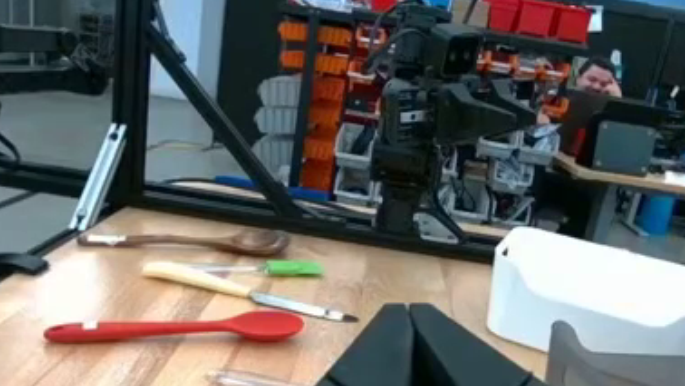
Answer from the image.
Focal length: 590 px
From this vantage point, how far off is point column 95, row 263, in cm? 58.8 centimeters
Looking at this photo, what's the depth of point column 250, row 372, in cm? 44.0 centimeters
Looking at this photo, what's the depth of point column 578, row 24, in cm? 240.7 centimeters
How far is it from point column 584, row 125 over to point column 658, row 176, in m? 0.337 meters
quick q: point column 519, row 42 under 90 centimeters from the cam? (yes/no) no
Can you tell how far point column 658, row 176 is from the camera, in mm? 2209 millimeters
